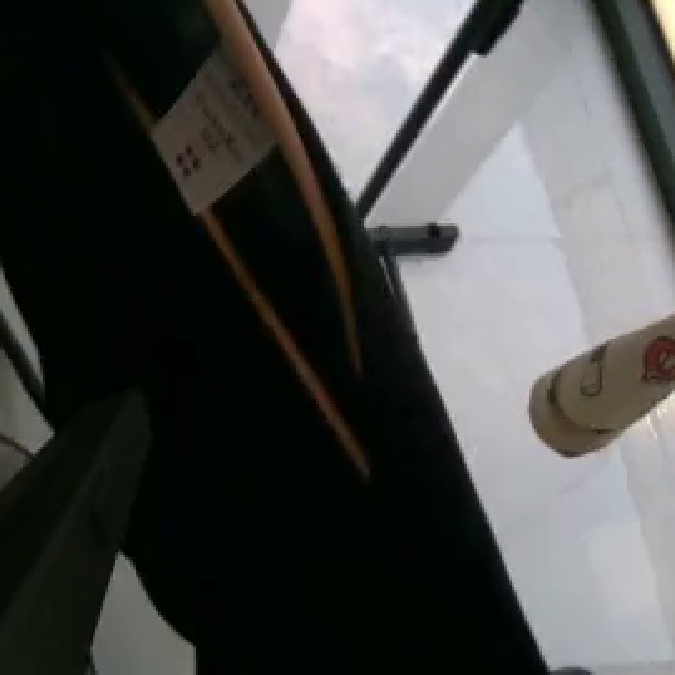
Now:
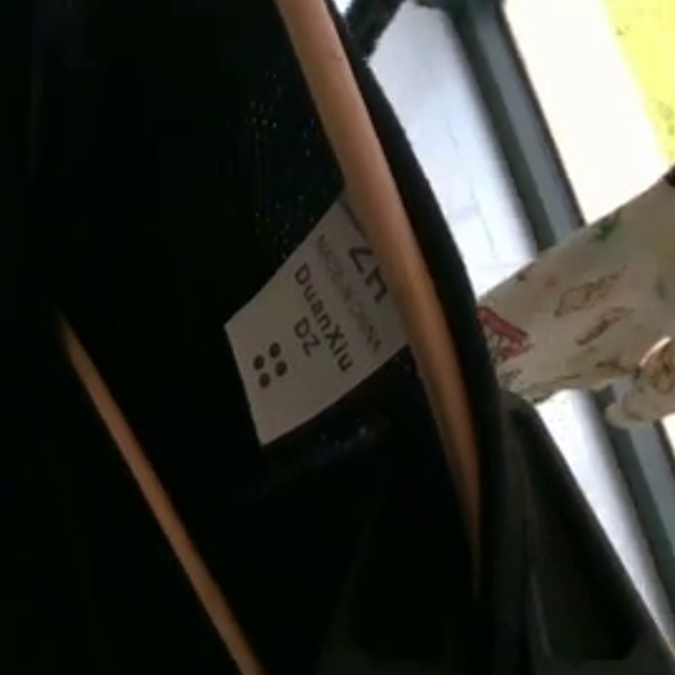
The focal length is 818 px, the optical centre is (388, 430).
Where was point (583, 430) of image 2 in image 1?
out of view
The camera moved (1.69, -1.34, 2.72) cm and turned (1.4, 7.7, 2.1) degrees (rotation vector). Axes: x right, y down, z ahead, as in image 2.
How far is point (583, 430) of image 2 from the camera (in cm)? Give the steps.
Same point in image 1: out of view, so can't triangulate
Depth ≈ 158.5 cm
